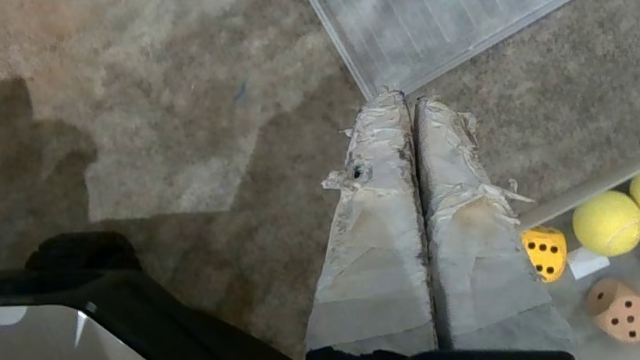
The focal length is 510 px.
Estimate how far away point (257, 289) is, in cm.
58.8
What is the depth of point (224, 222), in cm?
58.7
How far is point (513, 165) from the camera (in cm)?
56.0
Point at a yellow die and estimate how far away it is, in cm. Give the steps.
Position in the image: (543, 240)
Endpoints: (538, 227), (560, 275)
Span in pixels = √((560 - 538)² + (275 - 227)²) = 53 px
Actual span ≈ 5.3 cm
Distance from the camera = focal length × actual span / span in pixels = 510 × 5.3 / 53 = 51.0 cm
